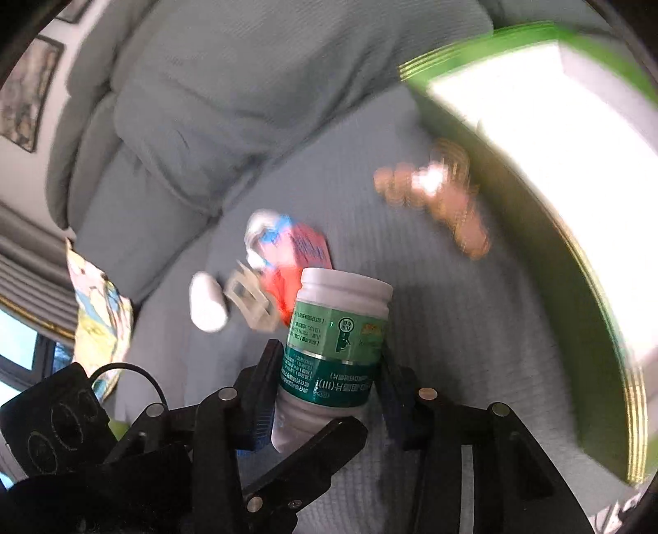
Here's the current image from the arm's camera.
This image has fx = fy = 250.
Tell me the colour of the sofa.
The sofa is grey.
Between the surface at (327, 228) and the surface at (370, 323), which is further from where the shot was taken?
In terms of distance to the camera, between the surface at (370, 323) and the surface at (327, 228) the larger belongs to the surface at (327, 228).
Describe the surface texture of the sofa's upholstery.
The sofa's fabric has a fine ribbed texture.
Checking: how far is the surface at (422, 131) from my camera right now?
The distance from the camera to the surface at (422, 131) is 20.3 cm.
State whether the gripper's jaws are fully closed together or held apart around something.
The jaws are held apart, with a bottle between them.
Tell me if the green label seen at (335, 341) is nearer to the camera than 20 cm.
yes
